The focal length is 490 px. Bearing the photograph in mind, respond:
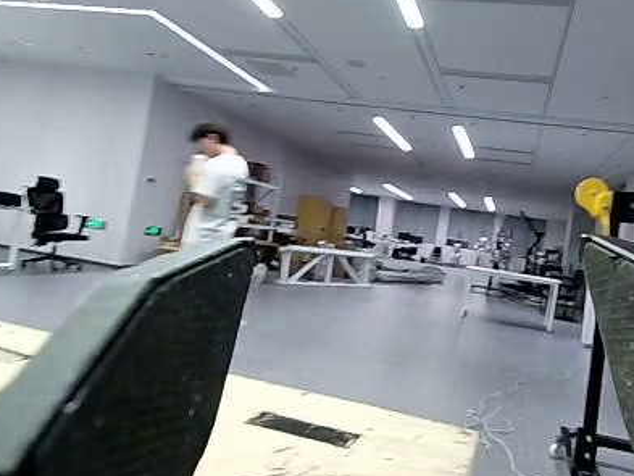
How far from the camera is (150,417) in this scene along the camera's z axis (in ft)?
0.249

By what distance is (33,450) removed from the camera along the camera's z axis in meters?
0.059

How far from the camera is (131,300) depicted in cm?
7.2

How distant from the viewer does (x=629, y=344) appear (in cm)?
7.2

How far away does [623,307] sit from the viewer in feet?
0.246

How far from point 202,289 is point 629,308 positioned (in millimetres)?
69

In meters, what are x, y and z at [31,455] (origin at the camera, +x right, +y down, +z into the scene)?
(-0.030, 0.023, 0.059)

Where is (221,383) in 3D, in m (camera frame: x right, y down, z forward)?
(-0.017, 0.026, 0.093)

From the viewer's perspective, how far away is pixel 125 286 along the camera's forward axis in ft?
0.241

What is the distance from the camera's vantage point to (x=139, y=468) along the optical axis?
75 mm

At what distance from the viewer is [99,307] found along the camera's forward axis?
7.2 centimetres

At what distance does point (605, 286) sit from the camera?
0.082 metres

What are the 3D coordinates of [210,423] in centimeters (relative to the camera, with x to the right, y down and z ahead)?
(-1.8, 3.2, 9.0)
